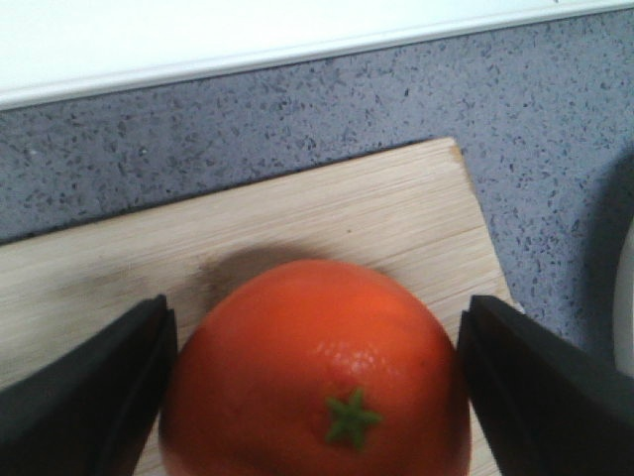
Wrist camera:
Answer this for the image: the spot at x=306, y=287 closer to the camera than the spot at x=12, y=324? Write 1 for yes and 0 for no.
1
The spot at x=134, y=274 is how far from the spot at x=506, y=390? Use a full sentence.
The actual distance between the spot at x=506, y=390 and the spot at x=134, y=274 is close to 10.0cm.
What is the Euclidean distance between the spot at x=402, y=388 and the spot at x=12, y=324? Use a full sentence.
The real-world distance between the spot at x=402, y=388 and the spot at x=12, y=324 is approximately 10.2cm.
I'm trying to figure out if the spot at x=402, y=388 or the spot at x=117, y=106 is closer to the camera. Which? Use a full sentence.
Between the spot at x=117, y=106 and the spot at x=402, y=388, the nearer to the camera turns out to be the spot at x=402, y=388.
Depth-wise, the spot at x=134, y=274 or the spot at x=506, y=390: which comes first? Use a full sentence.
Comparing how far the spot at x=134, y=274 and the spot at x=506, y=390 are from the camera, the nearer is the spot at x=506, y=390.
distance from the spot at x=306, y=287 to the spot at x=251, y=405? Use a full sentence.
The actual distance between the spot at x=306, y=287 and the spot at x=251, y=405 is close to 2.6cm.
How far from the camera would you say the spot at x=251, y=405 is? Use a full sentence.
The distance between the lens and the spot at x=251, y=405 is 8.7cm.
